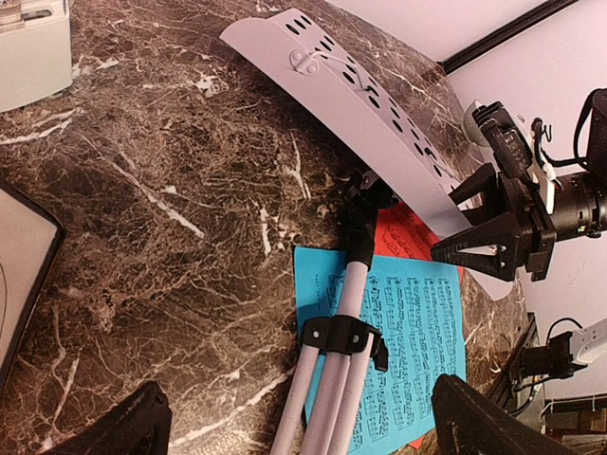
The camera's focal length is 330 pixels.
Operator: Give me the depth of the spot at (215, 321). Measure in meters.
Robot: 0.214 meters
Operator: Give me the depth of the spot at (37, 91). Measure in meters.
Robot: 0.163 meters
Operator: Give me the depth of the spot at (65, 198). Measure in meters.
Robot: 0.173 meters
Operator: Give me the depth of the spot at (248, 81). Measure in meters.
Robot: 0.296 meters
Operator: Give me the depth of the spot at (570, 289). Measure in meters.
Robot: 0.608 meters
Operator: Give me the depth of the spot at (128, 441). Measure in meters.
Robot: 0.065 meters
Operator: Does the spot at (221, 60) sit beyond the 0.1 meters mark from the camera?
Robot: Yes
